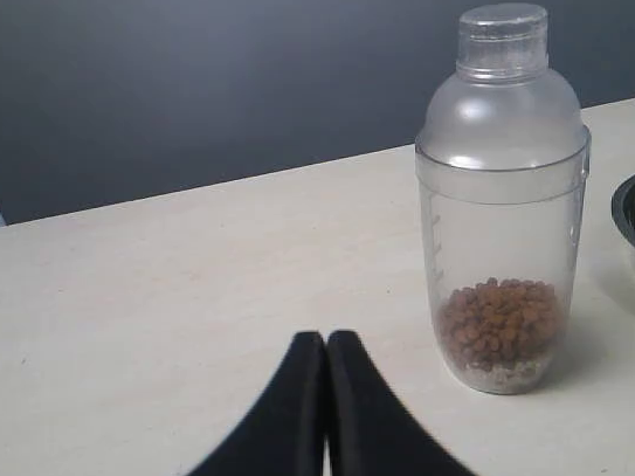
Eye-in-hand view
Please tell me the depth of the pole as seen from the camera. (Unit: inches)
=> I can't tell, because I don't see any pole.
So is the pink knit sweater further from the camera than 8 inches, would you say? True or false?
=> I can't see the pink knit sweater here.
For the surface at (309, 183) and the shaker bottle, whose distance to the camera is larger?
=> the surface at (309, 183)
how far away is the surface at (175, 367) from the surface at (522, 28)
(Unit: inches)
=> around 12.2 inches
